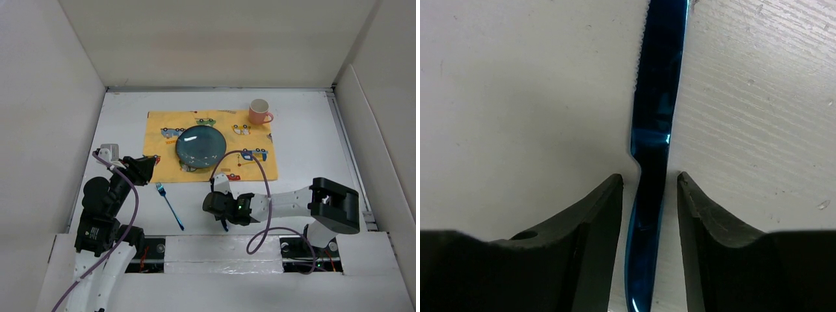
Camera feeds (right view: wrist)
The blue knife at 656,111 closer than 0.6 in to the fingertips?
No.
